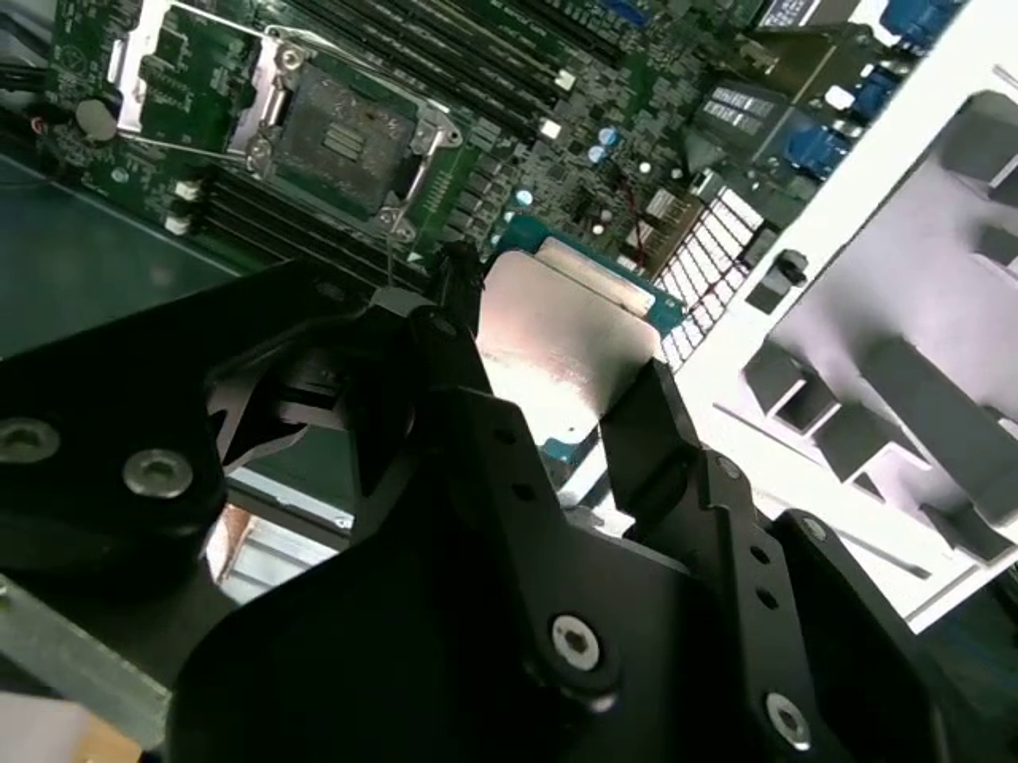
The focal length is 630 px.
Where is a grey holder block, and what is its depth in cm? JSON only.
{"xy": [963, 437], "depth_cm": 29.2}
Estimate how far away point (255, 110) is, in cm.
30.1
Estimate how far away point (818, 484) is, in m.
0.422
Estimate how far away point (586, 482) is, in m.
0.240
